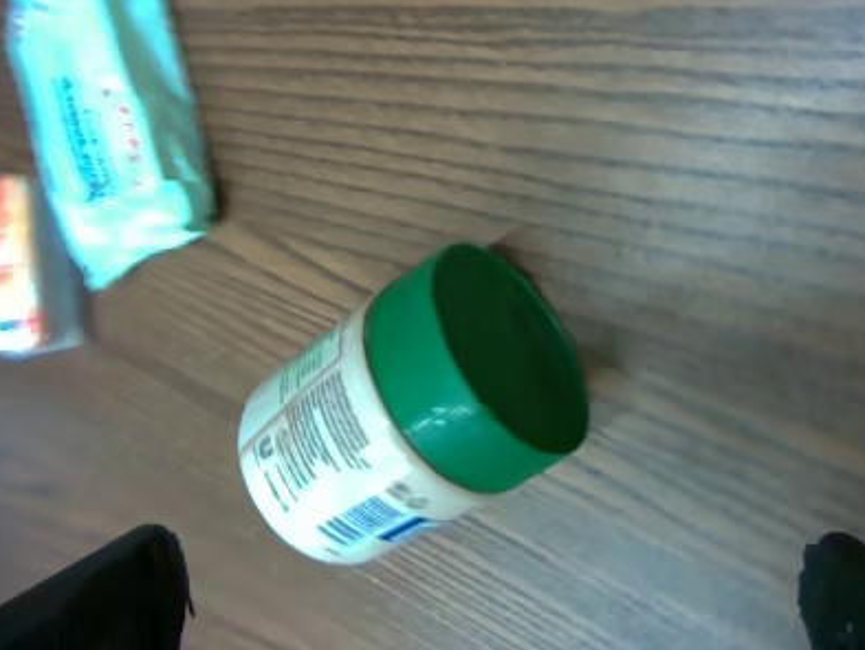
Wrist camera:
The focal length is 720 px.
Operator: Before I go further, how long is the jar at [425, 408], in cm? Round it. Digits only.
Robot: 10
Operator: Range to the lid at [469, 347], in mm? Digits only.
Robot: 172
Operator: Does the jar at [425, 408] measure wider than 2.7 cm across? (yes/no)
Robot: yes
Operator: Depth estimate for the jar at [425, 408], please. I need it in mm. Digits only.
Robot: 166
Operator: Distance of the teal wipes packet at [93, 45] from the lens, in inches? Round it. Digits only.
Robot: 10
